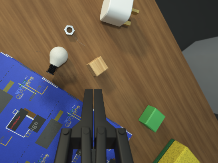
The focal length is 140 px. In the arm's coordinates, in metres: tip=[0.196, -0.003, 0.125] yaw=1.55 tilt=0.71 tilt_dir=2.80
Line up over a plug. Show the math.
Plug: pixel (117, 7)
Spot straight below the gripper: (83, 88)
Error right in the picture ≈ 0.039 m
Error up in the picture ≈ 0.108 m
Picture right, in the arm's axes = (cos(yaw), sin(yaw)) = (cos(1.55), sin(1.55)) = (0.021, 1.000)
Picture up, in the arm's axes = (-sin(yaw), cos(yaw)) = (-1.000, 0.021)
Move = error right × picture right + error up × picture up = 0.039 × (0.021, 1.000) + 0.108 × (-1.000, 0.021) = (-0.107, 0.041) m
New position = tip + move = (0.196, -0.003) + (-0.107, 0.041) = (0.089, 0.038) m
Distance to move = √((-0.107)² + 0.041²) = 0.115 m
Lined up before moving (within 0.02 m)? 0.115 ≥ 0.02, so no
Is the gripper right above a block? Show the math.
Block: pixel (97, 66)
Spot straight below the gripper: (83, 88)
Error right in the picture ≈ 0.016 m
Error up in the picture ≈ 0.032 m
Picture right, in the arm's axes = (cos(yaw), sin(yaw)) = (cos(1.55), sin(1.55)) = (0.021, 1.000)
Picture up, in the arm's axes = (-sin(yaw), cos(yaw)) = (-1.000, 0.021)
Move = error right × picture right + error up × picture up = 0.016 × (0.021, 1.000) + 0.032 × (-1.000, 0.021) = (-0.032, 0.017) m
New position = tip + move = (0.196, -0.003) + (-0.032, 0.017) = (0.164, 0.014) m
Distance to move = √((-0.032)² + 0.017²) = 0.036 m
Lined up (within 0.02 m)? 0.036 ≥ 0.02, so no
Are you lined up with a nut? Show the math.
Nut: pixel (69, 27)
Spot straight below the gripper: (83, 88)
Error right in the picture ≈ -0.020 m
Error up in the picture ≈ 0.089 m
Picture right, in the arm's axes = (cos(yaw), sin(yaw)) = (cos(1.55), sin(1.55)) = (0.021, 1.000)
Picture up, in the arm's axes = (-sin(yaw), cos(yaw)) = (-1.000, 0.021)
Move = error right × picture right + error up × picture up = -0.020 × (0.021, 1.000) + 0.089 × (-1.000, 0.021) = (-0.089, -0.018) m
New position = tip + move = (0.196, -0.003) + (-0.089, -0.018) = (0.107, -0.021) m
Distance to move = √((-0.089)² + (-0.018)²) = 0.091 m
Lined up (within 0.02 m)? 0.091 ≥ 0.02, so no
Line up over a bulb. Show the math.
Bulb: pixel (57, 58)
Spot straight below the gripper: (83, 88)
Error right in the picture ≈ -0.037 m
Error up in the picture ≈ 0.041 m
Picture right, in the arm's axes = (cos(yaw), sin(yaw)) = (cos(1.55), sin(1.55)) = (0.021, 1.000)
Picture up, in the arm's axes = (-sin(yaw), cos(yaw)) = (-1.000, 0.021)
Move = error right × picture right + error up × picture up = -0.037 × (0.021, 1.000) + 0.041 × (-1.000, 0.021) = (-0.042, -0.036) m
New position = tip + move = (0.196, -0.003) + (-0.042, -0.036) = (0.154, -0.039) m
Distance to move = √((-0.042)² + (-0.036)²) = 0.055 m
Lined up before moving (within 0.02 m)? 0.055 ≥ 0.02, so no
